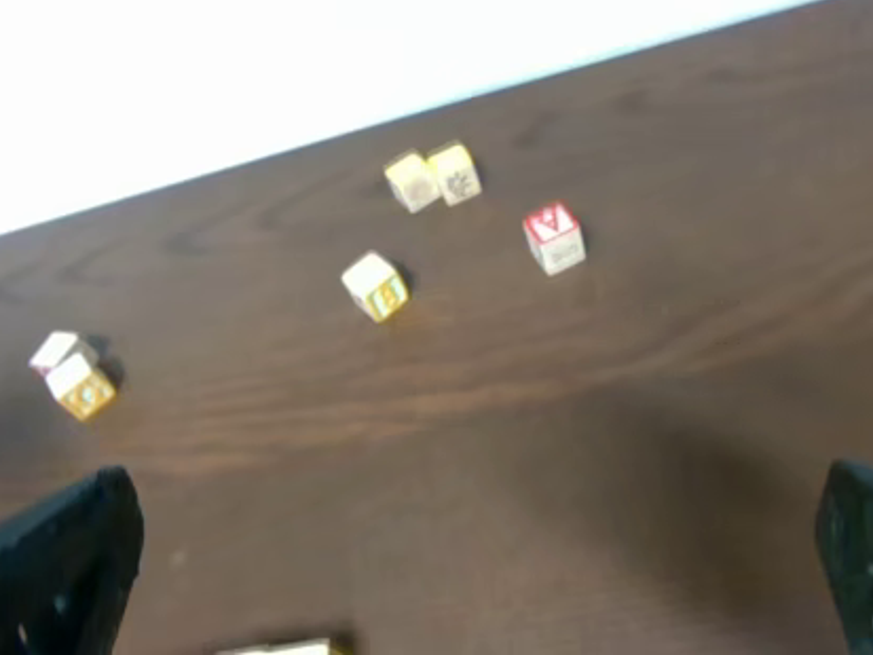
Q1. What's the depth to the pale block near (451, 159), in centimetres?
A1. 52.7 cm

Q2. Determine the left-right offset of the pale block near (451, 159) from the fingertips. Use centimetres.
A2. 1.4 cm left

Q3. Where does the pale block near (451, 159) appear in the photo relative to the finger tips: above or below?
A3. above

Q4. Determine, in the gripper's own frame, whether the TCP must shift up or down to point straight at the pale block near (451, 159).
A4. down

